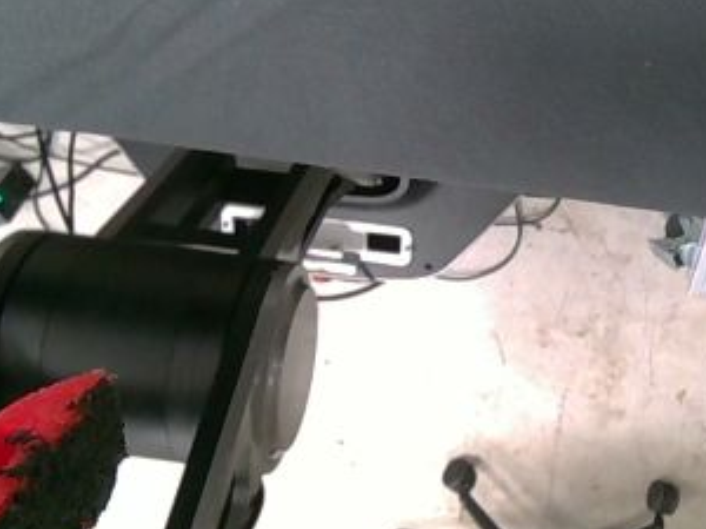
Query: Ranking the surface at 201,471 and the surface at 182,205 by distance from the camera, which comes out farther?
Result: The surface at 182,205.
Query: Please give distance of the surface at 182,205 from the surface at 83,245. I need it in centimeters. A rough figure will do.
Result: Around 16cm.
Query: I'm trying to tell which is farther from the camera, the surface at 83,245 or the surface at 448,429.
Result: The surface at 448,429.
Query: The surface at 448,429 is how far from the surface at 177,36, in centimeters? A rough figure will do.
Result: Around 174cm.
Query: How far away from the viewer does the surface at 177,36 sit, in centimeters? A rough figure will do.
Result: Around 19cm.
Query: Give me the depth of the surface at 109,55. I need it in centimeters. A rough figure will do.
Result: Around 20cm.
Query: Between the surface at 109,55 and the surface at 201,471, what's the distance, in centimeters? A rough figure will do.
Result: Around 28cm.
